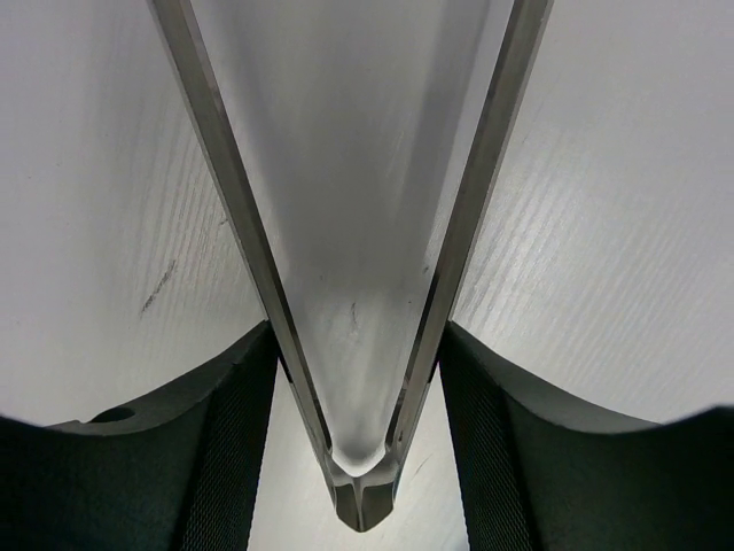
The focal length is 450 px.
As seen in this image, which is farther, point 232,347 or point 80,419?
point 80,419

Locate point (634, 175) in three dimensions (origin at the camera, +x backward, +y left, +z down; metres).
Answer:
(-0.137, -0.082, -0.032)

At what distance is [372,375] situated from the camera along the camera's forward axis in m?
0.166

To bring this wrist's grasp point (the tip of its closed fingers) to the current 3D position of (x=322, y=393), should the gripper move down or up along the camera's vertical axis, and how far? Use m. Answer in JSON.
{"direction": "down", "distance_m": 0.025}

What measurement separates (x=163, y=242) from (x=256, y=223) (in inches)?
1.19

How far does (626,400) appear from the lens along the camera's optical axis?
0.177 meters

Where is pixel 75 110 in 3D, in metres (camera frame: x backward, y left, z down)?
(-0.122, 0.080, -0.046)

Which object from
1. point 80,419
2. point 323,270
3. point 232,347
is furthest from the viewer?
point 80,419

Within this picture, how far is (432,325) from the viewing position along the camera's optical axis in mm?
157

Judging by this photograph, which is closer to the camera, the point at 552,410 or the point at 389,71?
the point at 552,410

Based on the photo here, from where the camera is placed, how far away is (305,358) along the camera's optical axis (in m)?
0.161

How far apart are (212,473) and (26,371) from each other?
118mm

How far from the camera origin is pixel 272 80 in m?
0.121

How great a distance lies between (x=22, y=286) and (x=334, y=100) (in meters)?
0.117

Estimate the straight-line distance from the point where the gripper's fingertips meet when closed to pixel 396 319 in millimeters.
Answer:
15

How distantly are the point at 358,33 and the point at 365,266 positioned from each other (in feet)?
0.220

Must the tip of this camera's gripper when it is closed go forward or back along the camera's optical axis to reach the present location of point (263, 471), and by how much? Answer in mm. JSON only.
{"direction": "forward", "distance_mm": 36}

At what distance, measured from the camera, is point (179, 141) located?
127 millimetres

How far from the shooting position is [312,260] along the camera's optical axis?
0.145m

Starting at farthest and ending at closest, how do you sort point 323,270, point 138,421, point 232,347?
point 323,270 → point 232,347 → point 138,421

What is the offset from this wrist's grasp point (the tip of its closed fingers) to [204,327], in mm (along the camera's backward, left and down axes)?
(-5, 53, -1)

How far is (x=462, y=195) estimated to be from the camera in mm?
137

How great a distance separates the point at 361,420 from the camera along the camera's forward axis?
176 millimetres

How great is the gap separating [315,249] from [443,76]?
63 mm

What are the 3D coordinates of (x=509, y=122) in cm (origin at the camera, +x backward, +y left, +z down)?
(-12.8, -4.1, -4.5)

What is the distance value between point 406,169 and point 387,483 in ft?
0.430
